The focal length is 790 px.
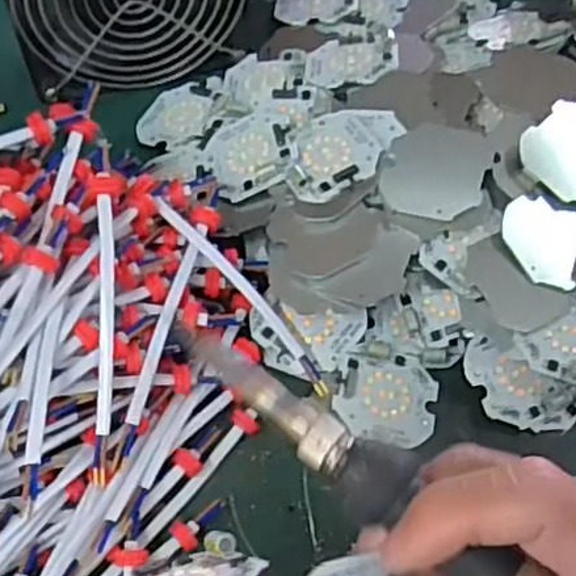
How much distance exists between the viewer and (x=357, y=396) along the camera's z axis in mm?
350

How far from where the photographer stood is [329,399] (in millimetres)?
349

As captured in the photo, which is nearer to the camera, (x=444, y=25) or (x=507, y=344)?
(x=507, y=344)

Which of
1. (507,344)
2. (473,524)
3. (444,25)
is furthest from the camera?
(444,25)

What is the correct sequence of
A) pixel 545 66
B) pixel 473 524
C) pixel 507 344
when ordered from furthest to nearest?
1. pixel 545 66
2. pixel 507 344
3. pixel 473 524

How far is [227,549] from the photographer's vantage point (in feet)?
0.748

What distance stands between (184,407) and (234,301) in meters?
0.059

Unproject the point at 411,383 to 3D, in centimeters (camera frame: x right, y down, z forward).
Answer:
(5.7, 4.5, 35.9)

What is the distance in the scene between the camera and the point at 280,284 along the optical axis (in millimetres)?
365

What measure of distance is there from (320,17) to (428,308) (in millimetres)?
193

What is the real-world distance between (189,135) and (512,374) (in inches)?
8.05

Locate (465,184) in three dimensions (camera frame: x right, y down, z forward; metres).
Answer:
(0.080, -0.045, 0.366)

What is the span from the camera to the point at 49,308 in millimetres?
317

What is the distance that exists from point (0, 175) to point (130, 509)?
0.151 metres

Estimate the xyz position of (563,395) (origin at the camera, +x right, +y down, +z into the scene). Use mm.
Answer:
(124, 49, 351)

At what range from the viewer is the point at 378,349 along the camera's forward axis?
14.21 inches

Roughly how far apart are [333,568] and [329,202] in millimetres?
208

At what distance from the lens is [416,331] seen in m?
0.373

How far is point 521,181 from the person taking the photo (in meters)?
0.375

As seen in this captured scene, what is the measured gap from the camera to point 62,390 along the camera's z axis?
1.022ft

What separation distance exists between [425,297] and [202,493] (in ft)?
0.459

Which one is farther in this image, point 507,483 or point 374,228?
point 374,228

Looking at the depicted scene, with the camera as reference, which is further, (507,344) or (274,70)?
(274,70)
